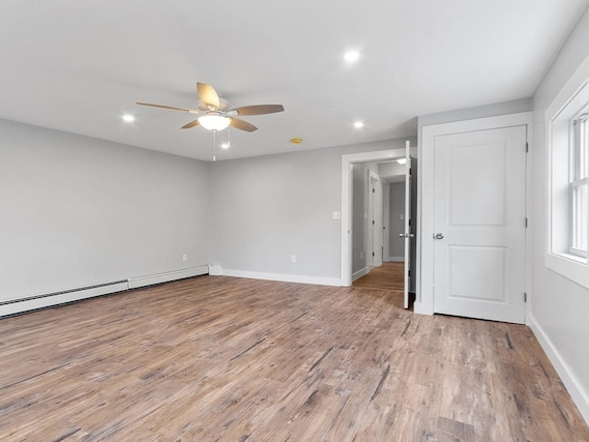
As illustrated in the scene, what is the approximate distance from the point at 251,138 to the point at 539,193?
11.7 ft

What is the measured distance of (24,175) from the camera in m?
3.86

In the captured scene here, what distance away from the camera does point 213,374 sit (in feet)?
7.43

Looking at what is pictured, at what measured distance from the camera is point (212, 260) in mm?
6571

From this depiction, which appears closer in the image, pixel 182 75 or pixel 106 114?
pixel 182 75

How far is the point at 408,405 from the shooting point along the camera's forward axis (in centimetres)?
190

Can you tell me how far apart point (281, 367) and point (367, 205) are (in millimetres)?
5005

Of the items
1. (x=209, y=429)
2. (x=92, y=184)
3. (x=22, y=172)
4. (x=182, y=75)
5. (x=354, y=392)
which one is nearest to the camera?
(x=209, y=429)

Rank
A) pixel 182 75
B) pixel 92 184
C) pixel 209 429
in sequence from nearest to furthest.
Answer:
pixel 209 429 < pixel 182 75 < pixel 92 184

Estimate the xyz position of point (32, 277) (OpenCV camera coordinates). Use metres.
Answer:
(-3.37, 0.73, 3.92)

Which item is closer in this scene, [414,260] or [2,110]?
[2,110]

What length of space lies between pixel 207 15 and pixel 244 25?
0.24 meters

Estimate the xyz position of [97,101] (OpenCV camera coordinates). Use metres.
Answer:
(-2.05, -1.24, 3.19)

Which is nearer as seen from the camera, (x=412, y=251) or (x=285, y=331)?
(x=285, y=331)

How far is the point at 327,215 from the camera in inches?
214

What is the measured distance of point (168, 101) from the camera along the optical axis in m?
3.20

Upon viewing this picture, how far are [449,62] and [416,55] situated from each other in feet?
1.09

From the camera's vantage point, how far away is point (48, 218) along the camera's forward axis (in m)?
4.09

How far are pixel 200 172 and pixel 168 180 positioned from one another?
2.63 feet

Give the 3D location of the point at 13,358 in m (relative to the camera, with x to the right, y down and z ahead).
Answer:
(-2.32, 1.14, 2.51)

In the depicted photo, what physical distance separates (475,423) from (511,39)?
2.47 meters

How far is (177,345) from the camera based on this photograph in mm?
2784

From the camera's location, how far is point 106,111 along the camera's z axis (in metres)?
3.47
